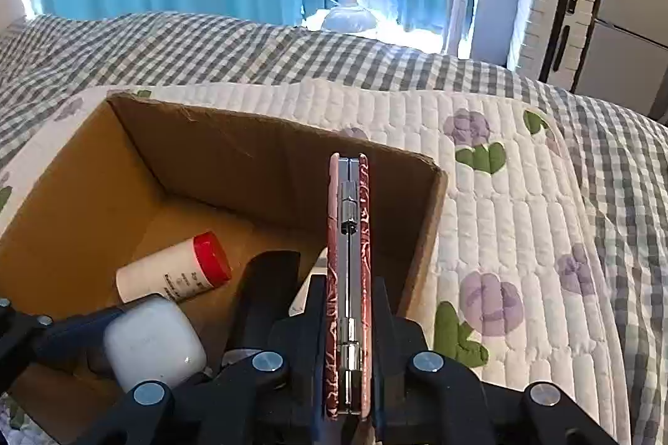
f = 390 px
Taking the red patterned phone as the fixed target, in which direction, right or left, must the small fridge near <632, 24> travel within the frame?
left
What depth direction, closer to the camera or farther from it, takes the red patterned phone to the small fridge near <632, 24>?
farther
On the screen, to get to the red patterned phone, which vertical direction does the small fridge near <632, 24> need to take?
down
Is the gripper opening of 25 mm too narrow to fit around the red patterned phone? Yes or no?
no
